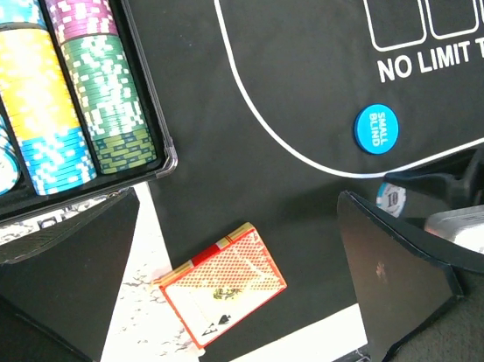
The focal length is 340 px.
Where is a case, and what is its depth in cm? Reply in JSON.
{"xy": [151, 121], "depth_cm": 25.4}
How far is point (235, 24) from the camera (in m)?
0.302
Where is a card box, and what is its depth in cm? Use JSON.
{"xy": [221, 293], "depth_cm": 28.6}
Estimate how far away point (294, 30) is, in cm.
32.0
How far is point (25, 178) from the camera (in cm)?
23.3
